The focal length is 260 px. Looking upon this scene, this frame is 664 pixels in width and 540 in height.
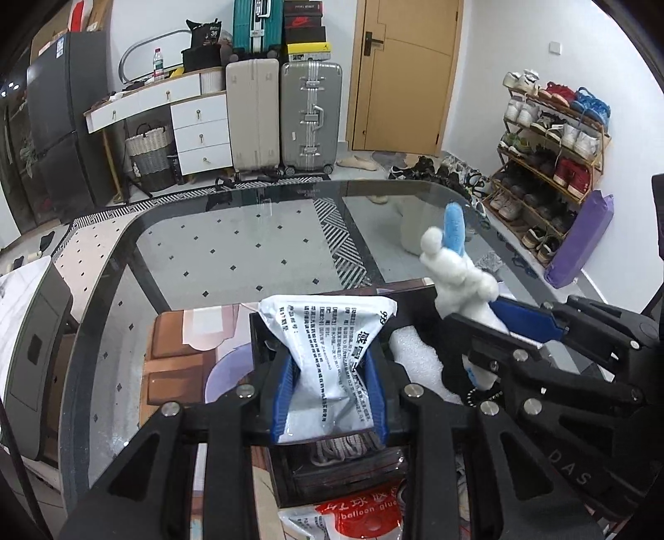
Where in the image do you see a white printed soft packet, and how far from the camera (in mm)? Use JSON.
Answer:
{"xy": [328, 353], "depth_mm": 110}

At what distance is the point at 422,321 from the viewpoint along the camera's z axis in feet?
0.70

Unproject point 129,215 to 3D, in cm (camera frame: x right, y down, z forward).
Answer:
(-124.1, -37.4, 118.4)

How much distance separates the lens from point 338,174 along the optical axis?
153.3 cm

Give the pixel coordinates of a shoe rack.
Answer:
(552,141)

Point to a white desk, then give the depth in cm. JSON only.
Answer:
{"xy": [153, 94], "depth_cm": 89.2}

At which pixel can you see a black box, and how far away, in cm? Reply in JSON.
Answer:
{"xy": [332, 477], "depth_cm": 13.5}

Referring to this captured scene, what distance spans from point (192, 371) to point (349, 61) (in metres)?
2.08

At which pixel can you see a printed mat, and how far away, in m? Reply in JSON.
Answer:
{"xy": [183, 357], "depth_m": 0.201}

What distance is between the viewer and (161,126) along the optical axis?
1.15m

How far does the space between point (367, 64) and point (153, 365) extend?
213.8 cm

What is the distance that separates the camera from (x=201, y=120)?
1.13 metres

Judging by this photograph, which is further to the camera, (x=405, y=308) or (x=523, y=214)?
(x=523, y=214)

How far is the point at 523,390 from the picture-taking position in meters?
0.07

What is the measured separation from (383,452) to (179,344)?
0.668 feet

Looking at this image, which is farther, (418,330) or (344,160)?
(344,160)

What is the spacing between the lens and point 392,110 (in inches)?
68.67

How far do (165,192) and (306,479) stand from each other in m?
1.79

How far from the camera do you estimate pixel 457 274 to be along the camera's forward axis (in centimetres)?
11.4

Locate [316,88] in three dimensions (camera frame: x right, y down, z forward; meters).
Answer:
(-0.075, -1.039, 1.131)

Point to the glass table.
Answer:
(233,249)

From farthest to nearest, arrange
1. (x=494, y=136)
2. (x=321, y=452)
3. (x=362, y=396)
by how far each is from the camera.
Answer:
1. (x=494, y=136)
2. (x=321, y=452)
3. (x=362, y=396)

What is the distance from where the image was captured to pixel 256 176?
1.47 metres
